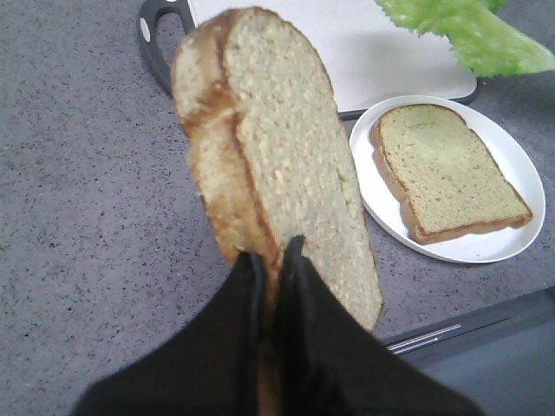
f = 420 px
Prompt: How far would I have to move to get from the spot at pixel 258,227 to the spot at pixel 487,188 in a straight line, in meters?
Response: Just about 0.325 m.

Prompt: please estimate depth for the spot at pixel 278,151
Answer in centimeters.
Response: About 13.1 cm from the camera.

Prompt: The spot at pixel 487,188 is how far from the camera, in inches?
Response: Depth: 14.9 in.

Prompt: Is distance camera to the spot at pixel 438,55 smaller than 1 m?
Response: Yep.

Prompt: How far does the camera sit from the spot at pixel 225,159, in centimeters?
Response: About 11.6 cm from the camera.

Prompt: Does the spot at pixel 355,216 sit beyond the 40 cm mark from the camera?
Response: Nope.

